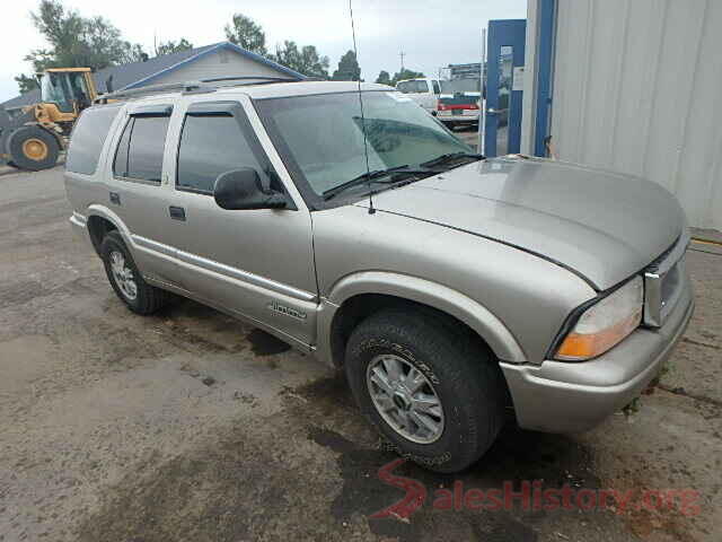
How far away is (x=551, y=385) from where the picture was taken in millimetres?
1790

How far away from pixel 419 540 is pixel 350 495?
380 mm

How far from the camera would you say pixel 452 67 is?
77.0 ft

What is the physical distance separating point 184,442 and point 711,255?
4.54 metres

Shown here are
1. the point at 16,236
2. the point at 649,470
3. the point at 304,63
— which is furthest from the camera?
the point at 304,63

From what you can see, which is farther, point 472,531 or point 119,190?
point 119,190

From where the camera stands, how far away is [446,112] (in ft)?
52.3

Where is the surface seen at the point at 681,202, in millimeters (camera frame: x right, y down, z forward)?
(3321, -706, 5172)

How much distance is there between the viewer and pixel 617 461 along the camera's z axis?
2336 mm

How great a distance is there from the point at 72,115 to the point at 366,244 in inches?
794

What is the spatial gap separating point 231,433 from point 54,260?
490 centimetres

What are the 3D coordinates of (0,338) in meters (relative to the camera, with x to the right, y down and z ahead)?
(-3.02, 0.56, 4.18)

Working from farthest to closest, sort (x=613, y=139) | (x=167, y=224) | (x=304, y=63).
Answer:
(x=304, y=63)
(x=613, y=139)
(x=167, y=224)

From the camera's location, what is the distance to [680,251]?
220 centimetres

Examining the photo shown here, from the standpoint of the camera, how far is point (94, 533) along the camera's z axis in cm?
216

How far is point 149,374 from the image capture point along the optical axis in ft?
11.2

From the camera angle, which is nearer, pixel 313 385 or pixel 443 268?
pixel 443 268

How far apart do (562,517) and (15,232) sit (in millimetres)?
9097

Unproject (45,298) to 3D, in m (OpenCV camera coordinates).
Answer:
(-3.15, 0.28, 5.00)

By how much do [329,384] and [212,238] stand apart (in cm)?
115

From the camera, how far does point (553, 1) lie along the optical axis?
5.87 meters

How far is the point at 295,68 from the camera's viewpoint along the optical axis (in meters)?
58.3

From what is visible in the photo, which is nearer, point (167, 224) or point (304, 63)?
point (167, 224)
